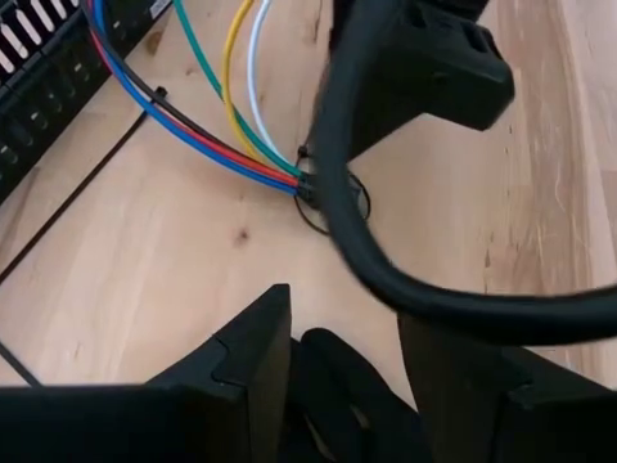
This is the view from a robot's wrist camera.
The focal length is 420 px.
Going by depth from the camera, is the black glove at (339,394) the nearer one relative to the point at (419,248)?
A) No
B) Yes
Answer:
B) Yes
Give the depth of the point at (378,358) relative to the camera.
A) 43 cm
B) 21 cm
Answer:
B) 21 cm
Can you estimate how far the black glove at (339,394) is from the point at (386,407)?
A) 23 cm
B) 5 cm
C) 10 cm
D) 2 cm
Answer:
D) 2 cm
Estimate the camera's range to the point at (66,226).
A) 24 cm
B) 17 cm
Answer:
A) 24 cm
Give me the depth of the point at (594,108).
A) 28 cm
B) 16 cm
Answer:
A) 28 cm
